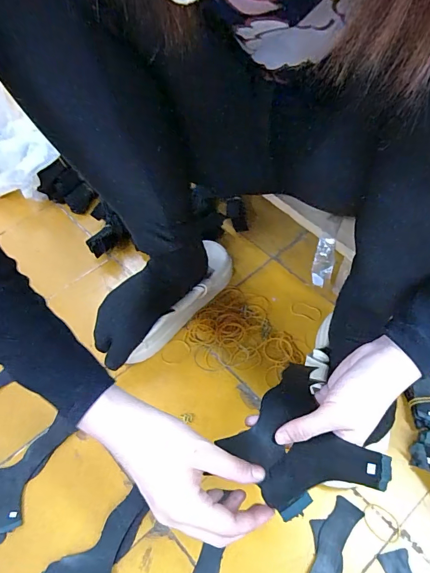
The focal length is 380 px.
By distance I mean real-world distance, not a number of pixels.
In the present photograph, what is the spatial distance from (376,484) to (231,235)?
20.12 inches

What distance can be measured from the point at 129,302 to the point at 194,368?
0.437ft

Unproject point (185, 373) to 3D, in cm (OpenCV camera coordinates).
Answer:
(-4.3, 13.5, 54.2)

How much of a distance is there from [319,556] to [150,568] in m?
0.196

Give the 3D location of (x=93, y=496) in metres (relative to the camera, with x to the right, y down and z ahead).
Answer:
(-0.154, 0.268, 0.434)

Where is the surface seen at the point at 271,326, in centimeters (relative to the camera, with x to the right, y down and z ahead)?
(8.9, 7.0, 57.8)

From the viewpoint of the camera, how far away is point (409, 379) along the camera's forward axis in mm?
288

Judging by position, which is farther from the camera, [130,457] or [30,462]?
[30,462]

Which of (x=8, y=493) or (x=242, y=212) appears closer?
(x=8, y=493)

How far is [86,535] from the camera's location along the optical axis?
0.402 metres

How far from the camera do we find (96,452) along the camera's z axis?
47.0 cm

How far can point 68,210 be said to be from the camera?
762 mm

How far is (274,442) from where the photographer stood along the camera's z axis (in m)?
0.307

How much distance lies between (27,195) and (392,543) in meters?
0.791

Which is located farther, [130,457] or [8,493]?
[8,493]

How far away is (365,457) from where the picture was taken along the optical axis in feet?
0.884

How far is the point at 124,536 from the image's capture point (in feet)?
1.316

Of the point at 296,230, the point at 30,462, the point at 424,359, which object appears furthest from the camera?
the point at 296,230

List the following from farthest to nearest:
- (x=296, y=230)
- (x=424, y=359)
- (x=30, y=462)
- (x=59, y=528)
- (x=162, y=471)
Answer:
(x=296, y=230) > (x=30, y=462) > (x=59, y=528) > (x=424, y=359) > (x=162, y=471)

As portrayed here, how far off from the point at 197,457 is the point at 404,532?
31.8 cm

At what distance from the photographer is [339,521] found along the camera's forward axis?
40.1 cm

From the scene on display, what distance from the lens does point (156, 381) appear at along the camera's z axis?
1.759 ft

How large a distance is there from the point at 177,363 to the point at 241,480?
29.6cm
